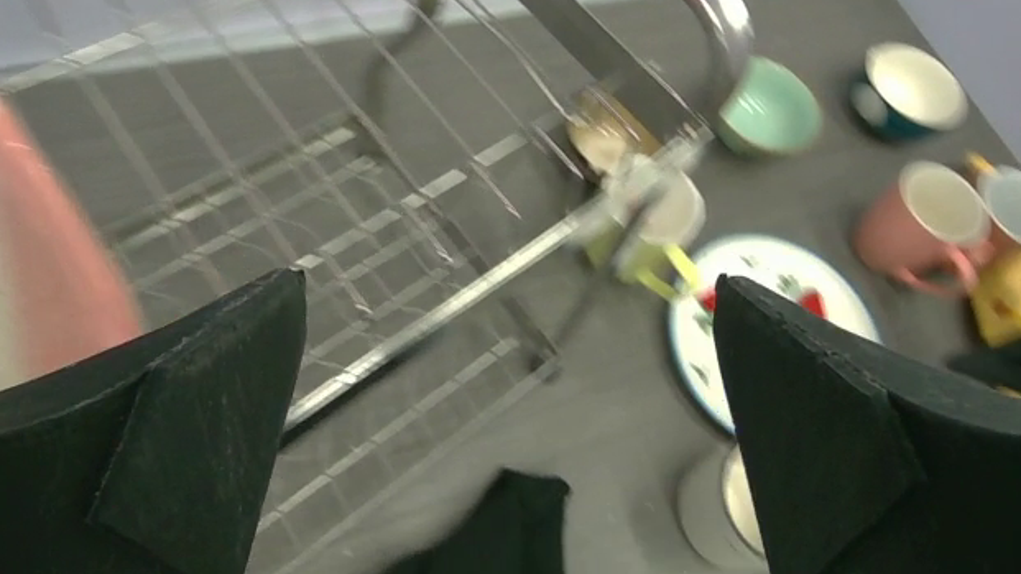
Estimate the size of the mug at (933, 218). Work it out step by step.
Actual size ≈ 11.4 cm
Opposite edges: (904, 281), (956, 173)
Apparent size = sqrt((956 - 904)^2 + (281 - 173)^2) = 120 px
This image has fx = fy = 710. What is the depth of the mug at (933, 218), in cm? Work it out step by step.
Distance from the camera = focal length * actual size / apparent size = 710 * 11.4 / 120 = 67.5 cm
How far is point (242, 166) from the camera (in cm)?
60.2
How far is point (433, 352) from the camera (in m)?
0.608
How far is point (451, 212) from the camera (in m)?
0.681
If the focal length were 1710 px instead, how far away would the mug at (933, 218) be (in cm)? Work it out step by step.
Distance from the camera = focal length * actual size / apparent size = 1710 * 11.4 / 120 = 162.4 cm
